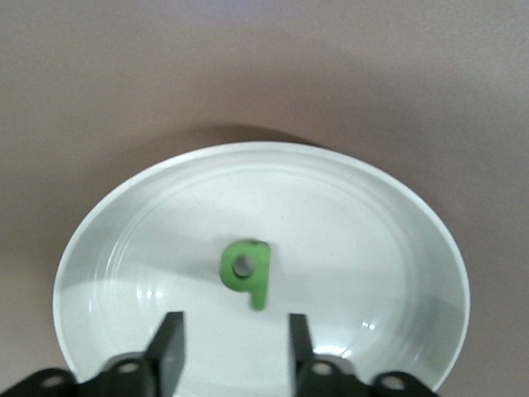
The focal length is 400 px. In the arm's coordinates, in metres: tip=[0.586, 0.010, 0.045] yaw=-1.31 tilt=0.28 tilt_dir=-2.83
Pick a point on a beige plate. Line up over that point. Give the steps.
Beige plate: at (387, 241)
Where the gripper would land: (240, 288)
Gap right in the picture ~ 0.070 m
Gap up in the picture ~ 0.022 m
Picture right, in the arm's axes = (cos(yaw), sin(yaw)) = (cos(-1.31), sin(-1.31)) = (0.258, -0.966)
Picture up, in the arm's axes = (-sin(yaw), cos(yaw)) = (0.966, 0.258)
Move = gap right * picture right + gap up * picture up = 0.070 * (0.258, -0.966) + 0.022 * (0.966, 0.258) = (0.039, -0.062) m
Target = tip + move = (0.586, 0.010) + (0.039, -0.062) = (0.625, -0.052) m
Length of the move = sqrt(0.039**2 + (-0.062)**2) = 0.073 m
Lined up already (within 0.02 m)? 0.073 >= 0.02, so no
